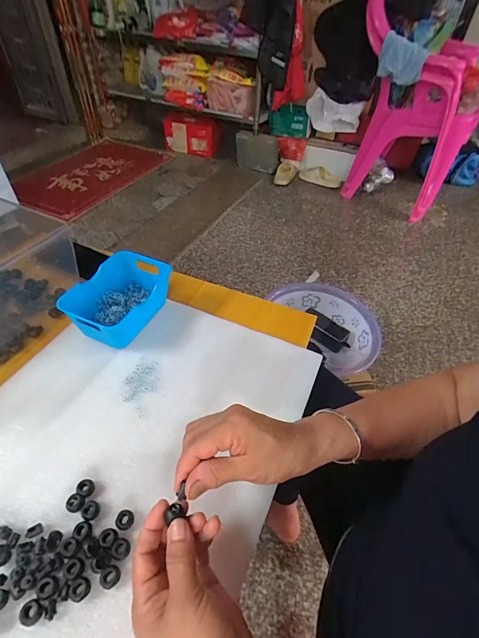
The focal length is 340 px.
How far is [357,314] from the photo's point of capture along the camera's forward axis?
88.4 cm

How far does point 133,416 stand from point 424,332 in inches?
45.99

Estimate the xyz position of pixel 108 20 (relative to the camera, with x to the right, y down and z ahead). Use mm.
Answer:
(-763, -1729, 1967)

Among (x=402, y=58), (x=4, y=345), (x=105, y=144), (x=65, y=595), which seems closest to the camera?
(x=65, y=595)

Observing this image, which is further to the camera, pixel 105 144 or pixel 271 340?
pixel 105 144

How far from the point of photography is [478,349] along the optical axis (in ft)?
3.95

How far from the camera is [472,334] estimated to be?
4.090ft

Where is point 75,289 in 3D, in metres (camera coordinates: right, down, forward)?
(-0.238, -0.043, 0.490)

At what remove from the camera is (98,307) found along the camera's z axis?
1.707 ft

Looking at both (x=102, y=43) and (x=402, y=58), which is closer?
(x=402, y=58)

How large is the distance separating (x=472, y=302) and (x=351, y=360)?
844 millimetres

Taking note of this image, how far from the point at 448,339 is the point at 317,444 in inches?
45.36

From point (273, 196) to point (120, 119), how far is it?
46.69 inches

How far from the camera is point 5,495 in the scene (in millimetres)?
357

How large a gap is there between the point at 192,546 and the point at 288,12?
1.88m

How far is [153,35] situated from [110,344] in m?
2.14

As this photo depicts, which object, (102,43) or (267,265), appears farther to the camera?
(102,43)

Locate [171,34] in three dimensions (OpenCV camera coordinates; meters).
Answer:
(-0.365, -1.519, 1.814)

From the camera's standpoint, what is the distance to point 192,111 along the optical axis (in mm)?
1930

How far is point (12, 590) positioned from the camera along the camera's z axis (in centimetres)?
30.0

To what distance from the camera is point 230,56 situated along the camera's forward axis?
163.8cm

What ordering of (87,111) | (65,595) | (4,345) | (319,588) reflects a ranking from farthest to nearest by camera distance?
(87,111), (319,588), (4,345), (65,595)

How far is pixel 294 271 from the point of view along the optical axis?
1458 mm
